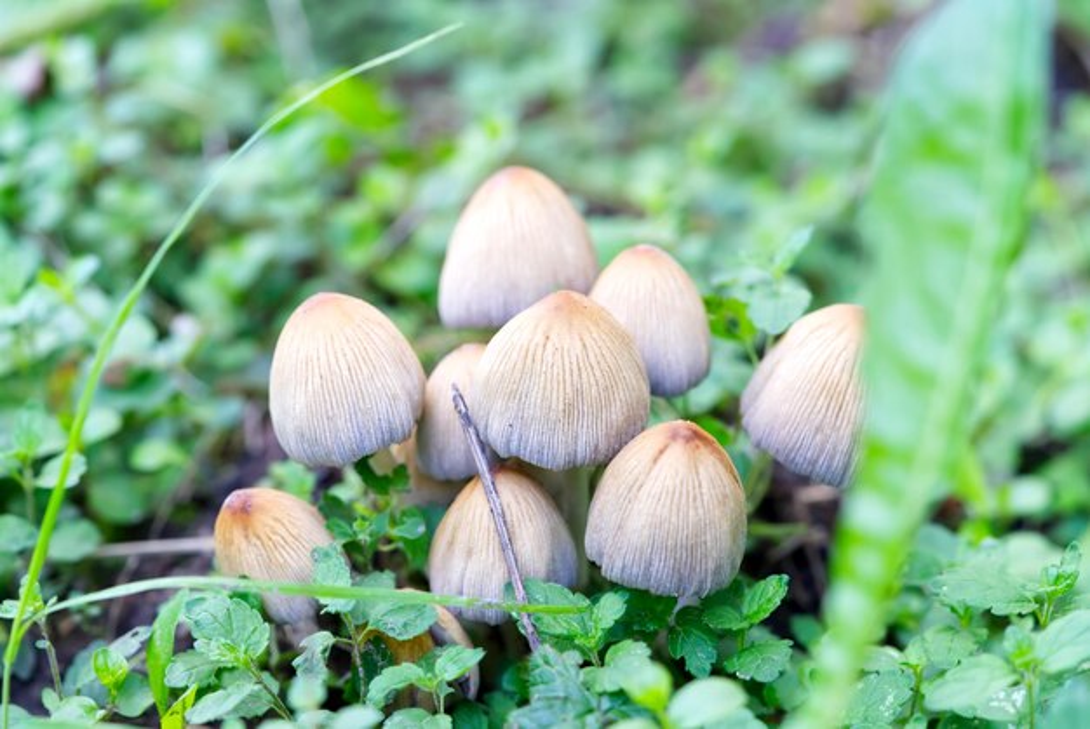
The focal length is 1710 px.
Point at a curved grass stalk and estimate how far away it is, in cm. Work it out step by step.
Location: (303, 592)
Opposite edges: (26, 618), (580, 608)
Size in the image = √((580 − 26)² + (618 − 608)²) = 554 px
Physical size ≈ 8.2 cm
Distance from the camera = focal length × physical size ÷ size in the image = 1710 × 8.2 ÷ 554 = 25.3 cm
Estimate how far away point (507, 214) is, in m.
0.301
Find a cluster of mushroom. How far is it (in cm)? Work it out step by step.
Location: (556, 402)
Opposite edges: (274, 381), (854, 428)
Size in the image = √((854 − 274)² + (428 − 381)²) = 582 px
Physical size ≈ 9.4 cm
Distance from the camera = focal length × physical size ÷ size in the image = 1710 × 9.4 ÷ 582 = 27.6 cm
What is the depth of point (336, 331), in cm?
27.5
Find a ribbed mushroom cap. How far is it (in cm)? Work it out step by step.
Location: (810, 395)
Opposite edges: (796, 472), (827, 307)
Size in the image = √((827 − 796)² + (472 − 307)²) = 168 px
Physical size ≈ 2.7 cm
Distance from the camera = focal length × physical size ÷ size in the image = 1710 × 2.7 ÷ 168 = 27.5 cm
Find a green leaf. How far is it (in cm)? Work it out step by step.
Location: (164, 649)
Opposite edges: (159, 714), (174, 595)
Size in the image = √((174 − 159)² + (714 − 595)²) = 120 px
Physical size ≈ 1.9 cm
Distance from the camera = focal length × physical size ÷ size in the image = 1710 × 1.9 ÷ 120 = 27.1 cm
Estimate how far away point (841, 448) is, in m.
0.272
